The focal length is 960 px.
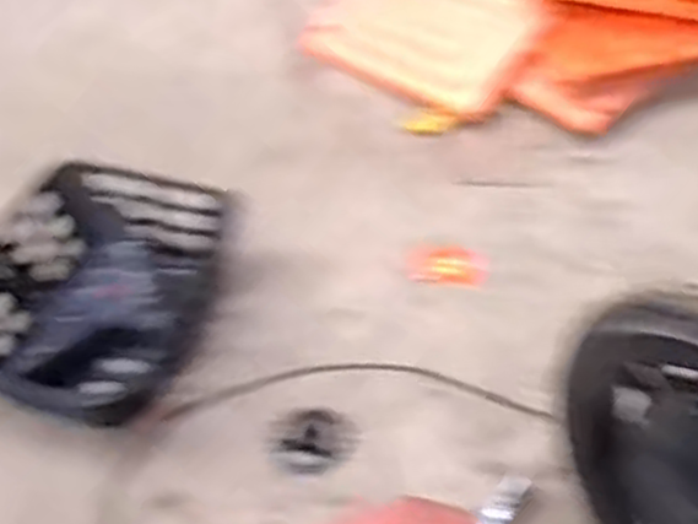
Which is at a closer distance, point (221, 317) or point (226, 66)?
point (221, 317)

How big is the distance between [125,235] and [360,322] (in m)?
0.311

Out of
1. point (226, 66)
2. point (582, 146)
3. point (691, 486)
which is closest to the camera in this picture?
point (691, 486)

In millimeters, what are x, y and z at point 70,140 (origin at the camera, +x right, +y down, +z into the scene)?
(-408, -175, 1491)

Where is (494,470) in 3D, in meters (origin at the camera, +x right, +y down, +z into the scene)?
(0.156, 0.223, 1.002)

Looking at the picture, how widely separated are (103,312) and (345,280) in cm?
28.8

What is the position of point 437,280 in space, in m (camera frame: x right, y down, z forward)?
(0.113, 0.025, 1.212)

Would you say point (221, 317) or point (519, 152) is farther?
point (519, 152)

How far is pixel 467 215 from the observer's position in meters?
1.268

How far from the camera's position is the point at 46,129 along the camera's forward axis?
4.920 ft

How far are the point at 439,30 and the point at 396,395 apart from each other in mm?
604

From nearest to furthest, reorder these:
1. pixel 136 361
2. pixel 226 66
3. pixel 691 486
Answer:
pixel 691 486
pixel 136 361
pixel 226 66

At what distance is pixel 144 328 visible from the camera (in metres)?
1.148

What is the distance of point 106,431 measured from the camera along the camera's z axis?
109.2cm

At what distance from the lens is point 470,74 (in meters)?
1.388

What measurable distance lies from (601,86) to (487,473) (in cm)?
60.8

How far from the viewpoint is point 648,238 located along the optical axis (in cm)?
120.5

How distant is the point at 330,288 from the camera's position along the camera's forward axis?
1.190 meters

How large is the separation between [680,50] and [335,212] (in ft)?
1.734

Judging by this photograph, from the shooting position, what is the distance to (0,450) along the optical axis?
3.553 feet

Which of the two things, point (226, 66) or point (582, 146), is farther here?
point (226, 66)

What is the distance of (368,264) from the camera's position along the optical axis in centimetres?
123.3

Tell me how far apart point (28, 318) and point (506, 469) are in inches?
23.34
